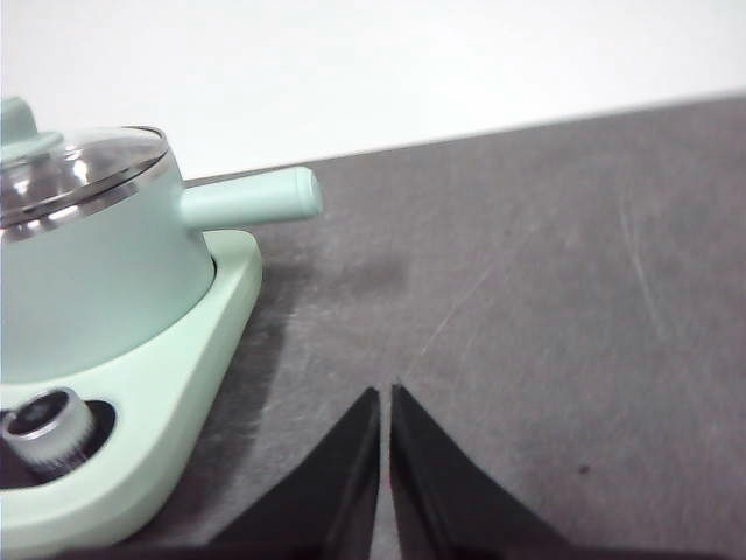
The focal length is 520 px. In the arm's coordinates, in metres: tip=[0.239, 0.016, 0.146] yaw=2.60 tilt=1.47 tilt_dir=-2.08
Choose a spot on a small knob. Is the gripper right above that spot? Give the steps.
Small knob: at (20, 127)
Spot straight below the gripper: below the image
Offset right in the image ≈ -0.187 m
Offset up in the image ≈ 0.196 m
Image right, in the arm's axes = (cos(yaw), sin(yaw)) = (cos(2.60), sin(2.60)) = (-0.857, 0.516)
Image up, in the arm's axes = (-sin(yaw), cos(yaw)) = (-0.516, -0.857)
Move = offset right × image right + offset up × image up = -0.187 × (-0.857, 0.516) + 0.196 × (-0.516, -0.857) = (0.059, -0.264) m
New position = tip + move = (0.239, 0.016) + (0.059, -0.264) = (0.298, -0.248) m
Distance to move = √(0.059² + (-0.264)²) = 0.271 m
Lined up (within 0.02 m)? 0.271 ≥ 0.02, so no
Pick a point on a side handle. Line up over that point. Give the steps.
Side handle: at (251, 197)
Spot straight below the gripper: below the image
Offset right in the image ≈ -0.079 m
Offset up in the image ≈ 0.195 m
Image right, in the arm's axes = (cos(yaw), sin(yaw)) = (cos(2.60), sin(2.60)) = (-0.857, 0.516)
Image up, in the arm's axes = (-sin(yaw), cos(yaw)) = (-0.516, -0.857)
Move = offset right × image right + offset up × image up = -0.079 × (-0.857, 0.516) + 0.195 × (-0.516, -0.857) = (-0.033, -0.208) m
New position = tip + move = (0.239, 0.016) + (-0.033, -0.208) = (0.206, -0.192) m
Distance to move = √((-0.033)² + (-0.208)²) = 0.211 m
Lined up to begin with (within 0.02 m)? 0.211 ≥ 0.02, so no
